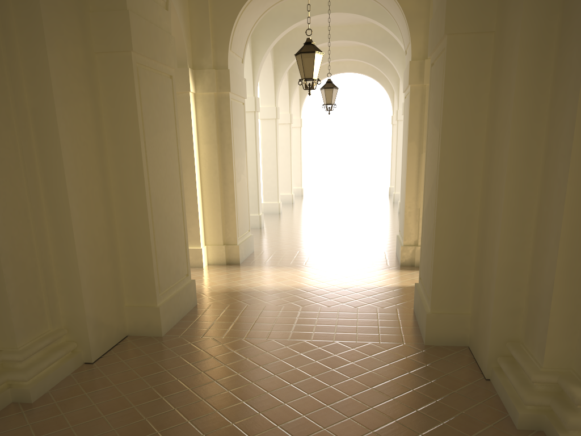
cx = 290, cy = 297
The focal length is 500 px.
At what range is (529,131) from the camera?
4608 mm

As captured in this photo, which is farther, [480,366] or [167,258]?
[167,258]

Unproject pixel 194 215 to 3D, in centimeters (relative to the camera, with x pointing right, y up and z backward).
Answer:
(-203, 174, -1055)

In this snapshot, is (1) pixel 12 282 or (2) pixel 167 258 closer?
(1) pixel 12 282

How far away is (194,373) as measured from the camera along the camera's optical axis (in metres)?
5.65

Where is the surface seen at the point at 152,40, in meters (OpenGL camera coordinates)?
(-1.76, 3.29, -6.36)

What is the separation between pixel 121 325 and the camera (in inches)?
263

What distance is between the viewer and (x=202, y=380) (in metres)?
5.49

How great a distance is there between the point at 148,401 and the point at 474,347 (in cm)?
377

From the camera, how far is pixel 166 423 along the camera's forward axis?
4.62 meters

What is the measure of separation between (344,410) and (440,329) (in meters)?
2.11

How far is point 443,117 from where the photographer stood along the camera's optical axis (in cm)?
559

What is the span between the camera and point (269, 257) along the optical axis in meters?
11.7

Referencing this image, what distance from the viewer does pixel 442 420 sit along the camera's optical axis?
4576mm

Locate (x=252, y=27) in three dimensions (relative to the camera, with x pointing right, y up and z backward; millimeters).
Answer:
(-828, 5915, -10901)

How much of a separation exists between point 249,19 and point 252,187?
5.90 m

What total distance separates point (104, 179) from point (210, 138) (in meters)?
4.60

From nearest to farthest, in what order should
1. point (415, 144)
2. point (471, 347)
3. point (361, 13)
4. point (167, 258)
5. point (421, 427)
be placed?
point (421, 427) < point (471, 347) < point (167, 258) < point (415, 144) < point (361, 13)

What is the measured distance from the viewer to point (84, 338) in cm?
591

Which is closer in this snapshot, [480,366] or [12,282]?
[12,282]

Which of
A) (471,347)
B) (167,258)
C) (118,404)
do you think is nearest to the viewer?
(118,404)

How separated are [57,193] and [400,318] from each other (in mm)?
4820

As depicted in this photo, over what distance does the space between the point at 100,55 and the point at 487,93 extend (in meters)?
4.50
